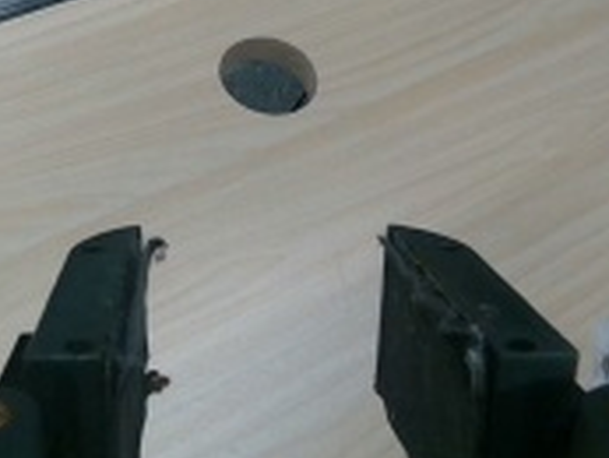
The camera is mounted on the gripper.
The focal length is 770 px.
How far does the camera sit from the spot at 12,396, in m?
0.070
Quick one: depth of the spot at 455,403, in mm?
81
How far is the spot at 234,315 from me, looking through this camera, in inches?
12.4
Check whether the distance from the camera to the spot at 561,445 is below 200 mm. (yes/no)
yes
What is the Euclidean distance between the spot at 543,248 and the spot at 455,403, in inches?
12.0
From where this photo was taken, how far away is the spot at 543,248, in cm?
37.1
